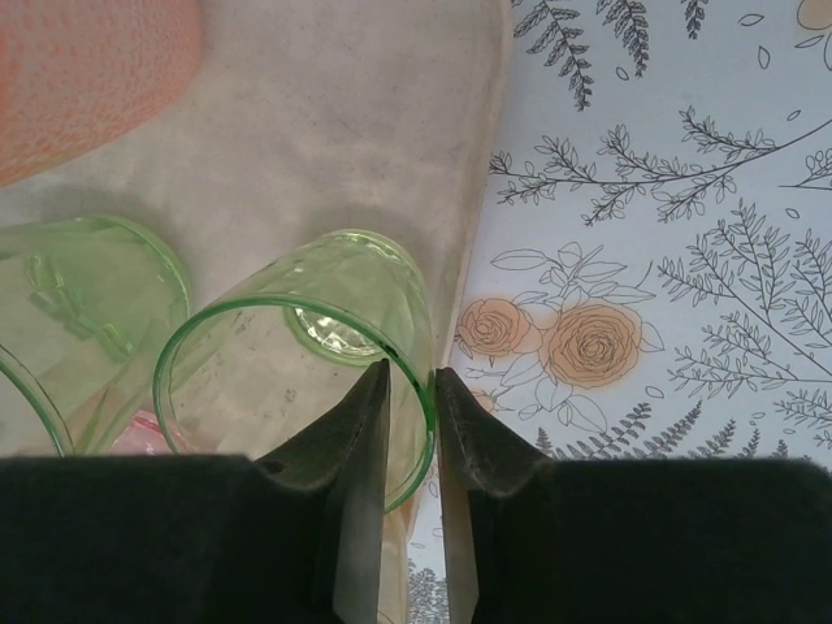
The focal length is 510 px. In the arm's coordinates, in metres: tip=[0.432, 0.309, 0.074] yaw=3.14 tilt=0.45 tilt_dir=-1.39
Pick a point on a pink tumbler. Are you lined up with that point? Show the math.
Pink tumbler: pixel (91, 68)
Where the gripper would land: (426, 306)
Offset right in the picture ≈ -0.064 m
Offset up in the picture ≈ 0.081 m
Picture right, in the arm's axes = (cos(yaw), sin(yaw)) = (cos(3.14), sin(3.14)) = (-1.000, 0.002)
Picture up, in the arm's axes = (-sin(yaw), cos(yaw)) = (-0.002, -1.000)
Move = offset right × picture right + offset up × picture up = -0.064 × (-1.000, 0.002) + 0.081 × (-0.002, -1.000) = (0.064, -0.081) m
Goal = tip + move = (0.432, 0.309) + (0.064, -0.081) = (0.496, 0.228) m
Distance to move = √(0.064² + (-0.081)²) = 0.103 m
Lined up (within 0.02 m)? 0.103 ≥ 0.02, so no
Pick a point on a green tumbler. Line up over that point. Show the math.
Green tumbler: pixel (94, 302)
Where the gripper would land: (426, 306)
Offset right in the picture ≈ -0.093 m
Offset up in the picture ≈ 0.020 m
Picture right, in the arm's axes = (cos(yaw), sin(yaw)) = (cos(3.14), sin(3.14)) = (-1.000, 0.002)
Picture up, in the arm's axes = (-sin(yaw), cos(yaw)) = (-0.002, -1.000)
Move = offset right × picture right + offset up × picture up = -0.093 × (-1.000, 0.002) + 0.020 × (-0.002, -1.000) = (0.093, -0.020) m
Goal = tip + move = (0.432, 0.309) + (0.093, -0.020) = (0.525, 0.289) m
Distance to move = √(0.093² + (-0.020)²) = 0.095 m
Already lined up (within 0.02 m)? 0.095 ≥ 0.02, so no
